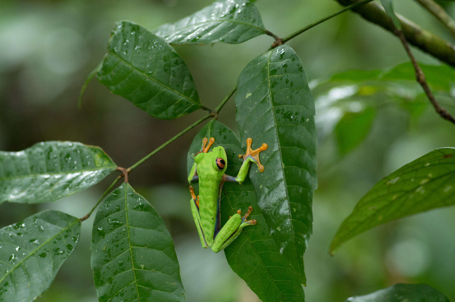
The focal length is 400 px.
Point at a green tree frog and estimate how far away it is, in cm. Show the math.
Location: (212, 194)
Edges: (212, 249), (222, 147)
Apparent size = √((222 - 212)² + (249 - 147)²) = 102 px
Actual size ≈ 5.9 cm
Depth = focal length · actual size / apparent size = 400 · 5.9 / 102 = 23.1 cm
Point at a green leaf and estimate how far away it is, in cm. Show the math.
Location: (286, 142)
Edges: (270, 50), (302, 280)
Apparent size = √((302 - 270)² + (280 - 50)²) = 232 px
Actual size ≈ 10.5 cm
Depth = focal length · actual size / apparent size = 400 · 10.5 / 232 = 18.1 cm
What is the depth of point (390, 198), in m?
0.22
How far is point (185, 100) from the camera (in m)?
0.24
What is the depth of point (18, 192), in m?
0.24
